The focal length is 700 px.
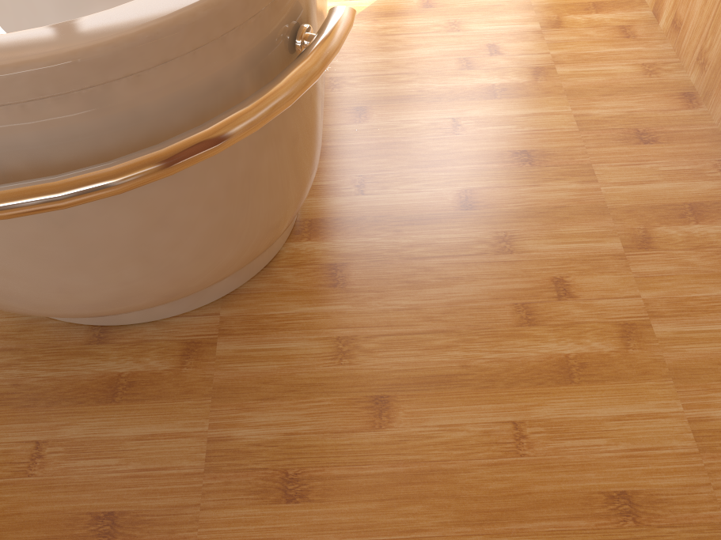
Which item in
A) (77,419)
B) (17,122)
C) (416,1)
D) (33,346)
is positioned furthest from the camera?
(416,1)

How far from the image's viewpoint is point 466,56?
1.92 meters

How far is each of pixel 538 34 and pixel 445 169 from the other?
2.06 feet

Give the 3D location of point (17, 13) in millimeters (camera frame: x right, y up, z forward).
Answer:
(-828, 620, 1672)

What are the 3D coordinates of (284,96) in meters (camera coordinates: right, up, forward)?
(-0.10, 0.23, 0.91)

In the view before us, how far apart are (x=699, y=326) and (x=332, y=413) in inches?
28.3

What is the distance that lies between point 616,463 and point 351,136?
3.14 ft

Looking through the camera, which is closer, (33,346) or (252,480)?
(252,480)

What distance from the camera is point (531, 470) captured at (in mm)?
1175

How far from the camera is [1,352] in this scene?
52.6 inches

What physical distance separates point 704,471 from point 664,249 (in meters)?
0.49

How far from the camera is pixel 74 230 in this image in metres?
0.95

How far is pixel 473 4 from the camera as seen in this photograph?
6.86 feet

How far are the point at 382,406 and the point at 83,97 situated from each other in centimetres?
73

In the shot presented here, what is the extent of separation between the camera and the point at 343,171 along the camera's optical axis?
1.64 metres

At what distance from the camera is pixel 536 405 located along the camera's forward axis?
125 centimetres

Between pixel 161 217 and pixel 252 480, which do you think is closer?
pixel 161 217

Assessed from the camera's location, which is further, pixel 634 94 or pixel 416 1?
pixel 416 1

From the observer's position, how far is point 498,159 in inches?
65.3

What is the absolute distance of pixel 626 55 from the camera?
1.91m

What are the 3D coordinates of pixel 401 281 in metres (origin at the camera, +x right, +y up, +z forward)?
(0.08, -0.02, 1.43)

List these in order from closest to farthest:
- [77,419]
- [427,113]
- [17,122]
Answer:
[17,122], [77,419], [427,113]

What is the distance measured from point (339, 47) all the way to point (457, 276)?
0.60 meters
